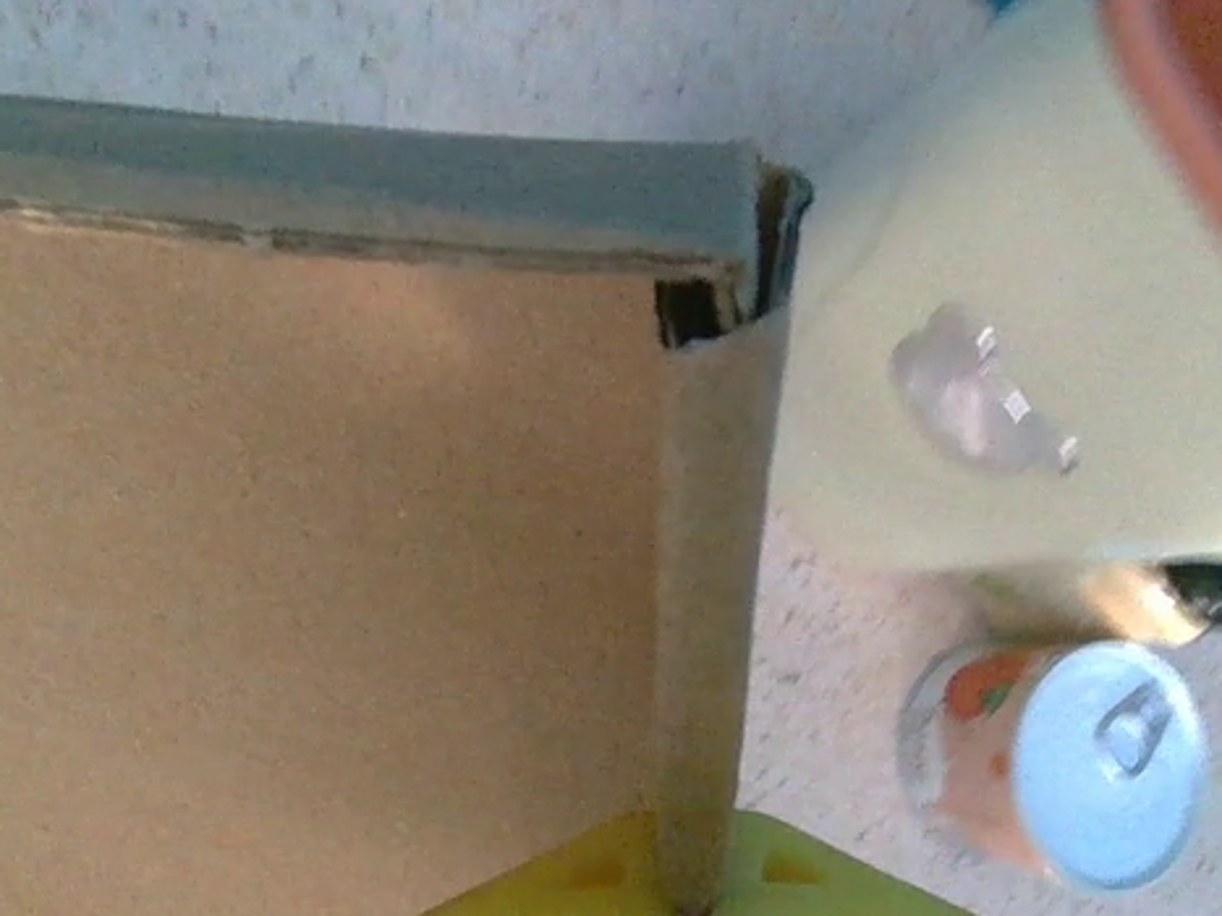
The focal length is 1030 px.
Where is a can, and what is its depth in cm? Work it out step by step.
Pixel: (1055, 760)
Edges: (898, 766), (1207, 766)
Span in pixels = 1207 - 898 = 309 px
Actual span ≈ 9.7 cm
Distance from the camera = focal length · actual span / span in pixels = 1030 · 9.7 / 309 = 32.3 cm
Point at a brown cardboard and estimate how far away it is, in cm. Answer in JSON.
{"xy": [294, 501], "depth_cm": 11.5}
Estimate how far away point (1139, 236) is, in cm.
17.2
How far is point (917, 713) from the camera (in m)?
0.350
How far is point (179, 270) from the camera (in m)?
0.103
